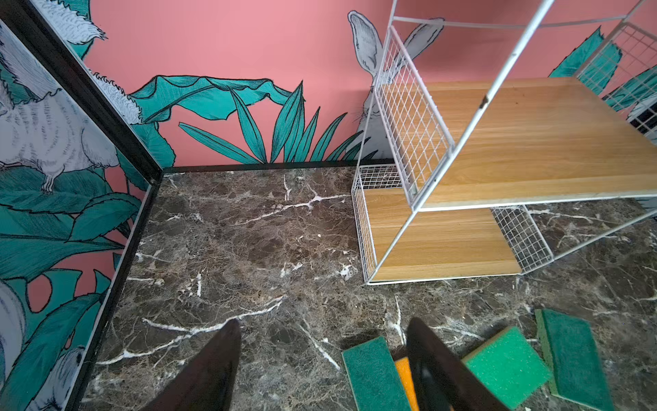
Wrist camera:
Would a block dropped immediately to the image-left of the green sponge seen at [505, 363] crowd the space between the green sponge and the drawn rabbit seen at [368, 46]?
yes

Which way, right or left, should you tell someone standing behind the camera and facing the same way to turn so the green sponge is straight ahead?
right

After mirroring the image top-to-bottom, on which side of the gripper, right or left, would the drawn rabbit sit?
right

